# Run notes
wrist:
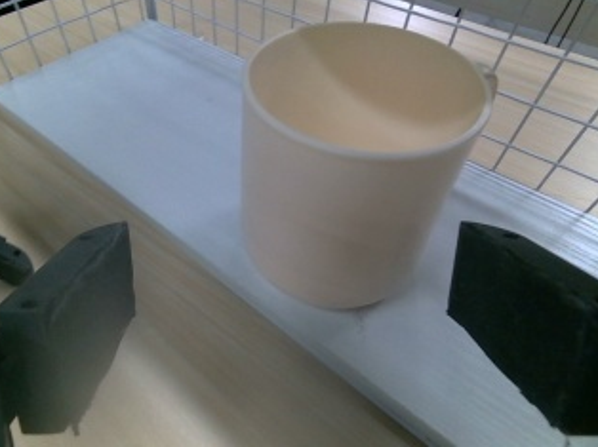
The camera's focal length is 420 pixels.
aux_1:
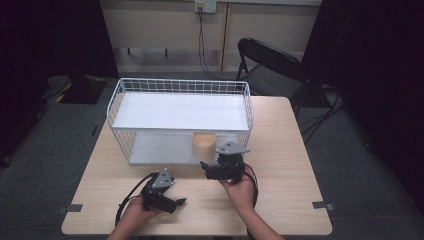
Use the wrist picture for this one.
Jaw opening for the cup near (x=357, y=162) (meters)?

0.074 m

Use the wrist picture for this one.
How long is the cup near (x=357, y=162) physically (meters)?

0.118 m

